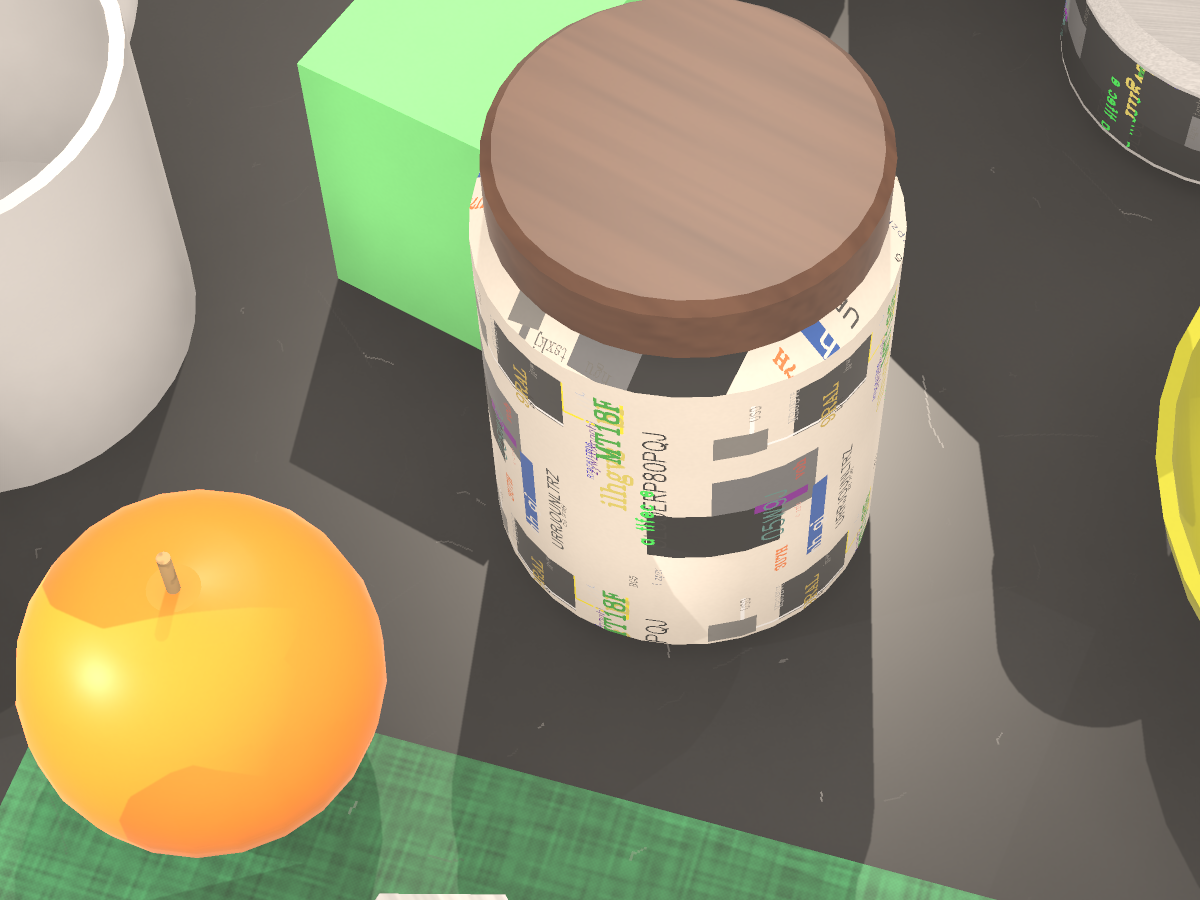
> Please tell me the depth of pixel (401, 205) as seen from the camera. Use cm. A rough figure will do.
Estimated at 49cm.
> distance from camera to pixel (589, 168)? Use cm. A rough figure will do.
The camera is 40cm from pixel (589, 168).
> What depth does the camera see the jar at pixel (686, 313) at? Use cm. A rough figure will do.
Roughly 38cm from the viewpoint.
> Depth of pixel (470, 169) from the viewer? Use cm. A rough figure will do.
I'd estimate 46cm.
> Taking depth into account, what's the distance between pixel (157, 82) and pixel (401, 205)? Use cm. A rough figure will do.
Looks like 10cm.
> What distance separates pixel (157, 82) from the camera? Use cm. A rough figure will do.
Approximately 56cm.
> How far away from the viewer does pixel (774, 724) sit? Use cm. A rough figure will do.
Close to 46cm.
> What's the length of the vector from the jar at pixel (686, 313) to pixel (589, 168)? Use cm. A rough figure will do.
approx 3cm
